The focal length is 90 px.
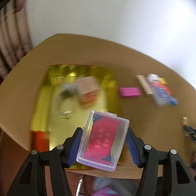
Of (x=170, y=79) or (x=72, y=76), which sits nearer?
(x=72, y=76)

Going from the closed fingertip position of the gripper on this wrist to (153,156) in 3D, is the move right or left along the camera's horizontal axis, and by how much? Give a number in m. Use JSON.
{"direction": "right", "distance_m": 0.036}

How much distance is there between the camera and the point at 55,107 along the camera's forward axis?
0.212m

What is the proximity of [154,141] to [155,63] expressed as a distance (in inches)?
16.42

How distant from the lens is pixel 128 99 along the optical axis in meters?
0.258

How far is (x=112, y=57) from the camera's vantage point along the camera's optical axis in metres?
0.356

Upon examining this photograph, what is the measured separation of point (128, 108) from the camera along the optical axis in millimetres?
244

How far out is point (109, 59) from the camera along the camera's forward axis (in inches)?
13.52

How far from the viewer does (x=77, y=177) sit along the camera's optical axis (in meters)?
0.525

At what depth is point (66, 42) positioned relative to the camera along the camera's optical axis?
0.381 m

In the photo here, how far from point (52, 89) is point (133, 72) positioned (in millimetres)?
288

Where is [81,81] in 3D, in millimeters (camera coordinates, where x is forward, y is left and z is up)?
(219, 39, 40)

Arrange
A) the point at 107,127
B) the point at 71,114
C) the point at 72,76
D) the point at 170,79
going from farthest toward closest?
the point at 170,79
the point at 72,76
the point at 71,114
the point at 107,127

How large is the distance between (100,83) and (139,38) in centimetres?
39.5

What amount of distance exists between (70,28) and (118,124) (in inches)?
23.54

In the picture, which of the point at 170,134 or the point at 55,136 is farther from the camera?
the point at 170,134

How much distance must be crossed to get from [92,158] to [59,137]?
4.91 inches

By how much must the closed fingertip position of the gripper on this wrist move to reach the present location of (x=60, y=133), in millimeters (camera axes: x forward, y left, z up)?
(58, 93, -36)

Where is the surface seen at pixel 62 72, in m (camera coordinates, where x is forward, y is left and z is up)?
(0.237, 0.099, 0.072)

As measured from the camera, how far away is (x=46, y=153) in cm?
6.6

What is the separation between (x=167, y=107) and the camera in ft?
0.888

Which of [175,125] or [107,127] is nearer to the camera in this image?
[107,127]

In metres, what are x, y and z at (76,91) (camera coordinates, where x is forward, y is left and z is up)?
(0.220, 0.053, 0.015)

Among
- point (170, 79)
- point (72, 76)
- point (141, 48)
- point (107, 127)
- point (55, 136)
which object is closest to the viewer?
point (107, 127)

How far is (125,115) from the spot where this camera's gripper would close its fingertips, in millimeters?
123

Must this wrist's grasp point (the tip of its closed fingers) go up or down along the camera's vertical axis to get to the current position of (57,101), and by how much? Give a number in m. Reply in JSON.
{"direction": "up", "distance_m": 0.036}

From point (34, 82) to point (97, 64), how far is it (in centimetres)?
22.2
